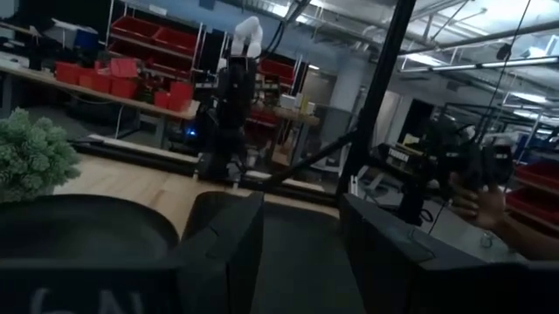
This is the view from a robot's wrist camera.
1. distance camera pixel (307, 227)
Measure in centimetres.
65
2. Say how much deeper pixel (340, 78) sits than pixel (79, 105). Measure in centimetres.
178
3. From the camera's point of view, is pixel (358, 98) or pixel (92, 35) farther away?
pixel (358, 98)
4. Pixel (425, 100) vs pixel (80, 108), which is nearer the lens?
pixel (80, 108)
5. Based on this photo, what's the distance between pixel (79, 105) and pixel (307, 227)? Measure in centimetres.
292
